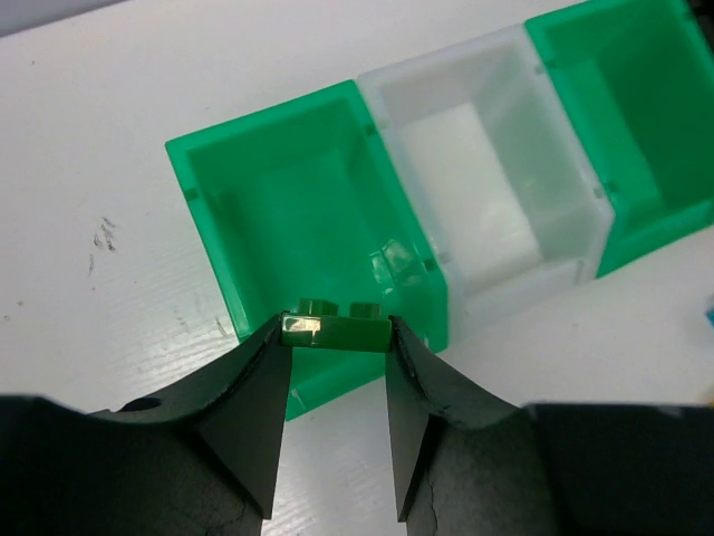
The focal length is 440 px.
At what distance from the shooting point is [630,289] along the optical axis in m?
0.352

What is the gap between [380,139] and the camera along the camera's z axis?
26.4 cm

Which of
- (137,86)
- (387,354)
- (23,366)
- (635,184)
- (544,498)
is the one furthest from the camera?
(635,184)

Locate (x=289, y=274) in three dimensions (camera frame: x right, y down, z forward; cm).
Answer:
(-4.9, 0.2, 32.2)

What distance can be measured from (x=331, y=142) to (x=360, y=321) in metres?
0.225

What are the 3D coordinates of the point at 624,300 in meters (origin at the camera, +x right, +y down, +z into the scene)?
(0.217, 0.024, 0.350)

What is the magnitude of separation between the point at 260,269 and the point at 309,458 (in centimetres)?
13.9

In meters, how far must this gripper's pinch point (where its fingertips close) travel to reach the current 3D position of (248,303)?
0.113

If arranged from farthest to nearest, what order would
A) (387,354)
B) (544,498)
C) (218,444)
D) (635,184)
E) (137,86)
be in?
1. (635,184)
2. (137,86)
3. (387,354)
4. (218,444)
5. (544,498)

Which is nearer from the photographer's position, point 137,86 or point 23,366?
point 23,366

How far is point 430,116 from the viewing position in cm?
35.2

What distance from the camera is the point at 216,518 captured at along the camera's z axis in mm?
74

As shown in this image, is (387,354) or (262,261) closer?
(387,354)

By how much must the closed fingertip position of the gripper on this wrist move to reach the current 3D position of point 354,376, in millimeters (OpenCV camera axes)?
(5, 50, 132)

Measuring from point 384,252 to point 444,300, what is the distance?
7.4 centimetres

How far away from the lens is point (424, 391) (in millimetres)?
82

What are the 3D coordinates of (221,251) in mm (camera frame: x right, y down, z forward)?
(-75, -11, 244)

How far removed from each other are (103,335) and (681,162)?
0.452 m

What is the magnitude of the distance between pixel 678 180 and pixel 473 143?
0.542 ft

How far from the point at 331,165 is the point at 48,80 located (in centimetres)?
22.1

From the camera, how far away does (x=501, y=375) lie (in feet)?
1.086

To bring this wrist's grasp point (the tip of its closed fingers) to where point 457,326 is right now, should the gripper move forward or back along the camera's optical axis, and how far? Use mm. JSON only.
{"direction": "forward", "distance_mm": 138}

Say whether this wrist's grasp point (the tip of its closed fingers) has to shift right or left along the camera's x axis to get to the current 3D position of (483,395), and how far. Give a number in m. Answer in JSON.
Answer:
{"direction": "right", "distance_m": 0.030}

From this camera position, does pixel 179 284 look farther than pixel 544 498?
Yes

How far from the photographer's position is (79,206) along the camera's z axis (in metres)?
0.314

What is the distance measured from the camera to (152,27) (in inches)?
13.30

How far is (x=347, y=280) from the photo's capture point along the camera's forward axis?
326 mm
